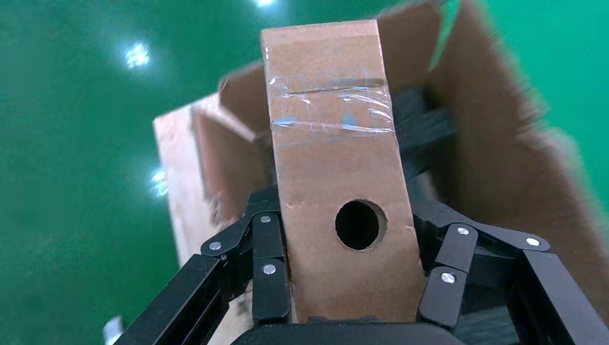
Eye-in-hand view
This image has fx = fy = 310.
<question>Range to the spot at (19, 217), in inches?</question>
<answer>23.3 inches.</answer>
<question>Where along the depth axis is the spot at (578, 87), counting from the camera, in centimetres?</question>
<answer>41.9 centimetres.</answer>
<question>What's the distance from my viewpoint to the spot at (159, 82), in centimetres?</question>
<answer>56.2 centimetres.</answer>
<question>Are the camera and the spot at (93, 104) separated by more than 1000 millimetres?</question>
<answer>No.</answer>
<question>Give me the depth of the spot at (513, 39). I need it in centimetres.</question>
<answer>44.4 centimetres.</answer>
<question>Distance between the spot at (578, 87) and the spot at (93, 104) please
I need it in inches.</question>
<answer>31.2 inches.</answer>
